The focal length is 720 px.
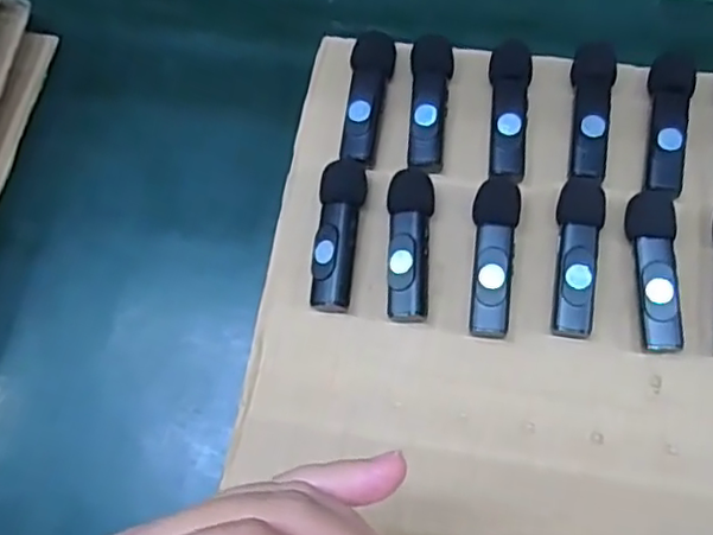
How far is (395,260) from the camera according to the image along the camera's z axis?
0.966 feet

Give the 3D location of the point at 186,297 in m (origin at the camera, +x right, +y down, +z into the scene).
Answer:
(-0.080, 0.014, 0.355)

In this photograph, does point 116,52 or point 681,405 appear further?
point 116,52

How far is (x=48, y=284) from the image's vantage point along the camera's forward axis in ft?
1.17

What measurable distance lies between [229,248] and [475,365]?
5.33 inches

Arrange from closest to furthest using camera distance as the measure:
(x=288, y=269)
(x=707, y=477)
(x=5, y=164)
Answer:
(x=707, y=477) → (x=288, y=269) → (x=5, y=164)

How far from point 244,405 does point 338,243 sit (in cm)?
7.6

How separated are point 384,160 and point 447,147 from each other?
2.9cm

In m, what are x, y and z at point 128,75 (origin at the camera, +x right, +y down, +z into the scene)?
(-0.116, -0.100, 0.381)

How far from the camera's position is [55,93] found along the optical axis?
383mm

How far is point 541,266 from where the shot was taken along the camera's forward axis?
29.7cm

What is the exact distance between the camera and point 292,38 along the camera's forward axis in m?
0.37

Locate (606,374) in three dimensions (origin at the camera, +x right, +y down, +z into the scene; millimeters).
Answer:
(100, 42, 282)

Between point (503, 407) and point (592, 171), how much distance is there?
105 millimetres

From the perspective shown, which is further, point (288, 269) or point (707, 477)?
point (288, 269)

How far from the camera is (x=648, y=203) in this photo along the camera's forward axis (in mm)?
290

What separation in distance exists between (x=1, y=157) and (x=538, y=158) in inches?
10.27

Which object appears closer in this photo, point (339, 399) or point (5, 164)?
point (339, 399)

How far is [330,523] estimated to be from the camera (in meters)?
0.16

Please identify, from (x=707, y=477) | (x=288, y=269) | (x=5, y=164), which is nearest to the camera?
(x=707, y=477)

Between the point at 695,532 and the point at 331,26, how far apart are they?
11.20 inches

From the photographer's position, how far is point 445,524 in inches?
10.80

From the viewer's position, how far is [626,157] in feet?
0.98
